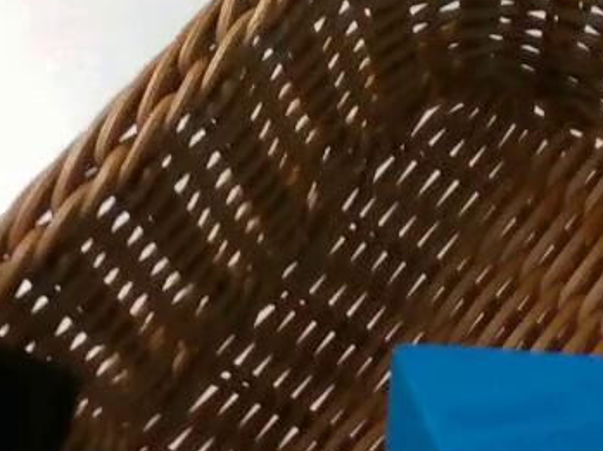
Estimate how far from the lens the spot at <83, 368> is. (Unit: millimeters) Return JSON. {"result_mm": 248}
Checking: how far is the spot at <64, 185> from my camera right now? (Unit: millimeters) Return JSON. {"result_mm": 225}
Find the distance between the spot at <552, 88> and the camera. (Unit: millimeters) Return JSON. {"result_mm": 323}
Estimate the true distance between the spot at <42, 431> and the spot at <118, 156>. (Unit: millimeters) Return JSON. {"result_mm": 63}
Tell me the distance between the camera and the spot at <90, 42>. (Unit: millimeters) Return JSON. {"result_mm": 497}
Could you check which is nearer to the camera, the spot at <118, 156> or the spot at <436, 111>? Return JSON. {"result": "spot at <118, 156>"}
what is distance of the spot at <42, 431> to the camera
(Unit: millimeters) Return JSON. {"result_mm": 203}
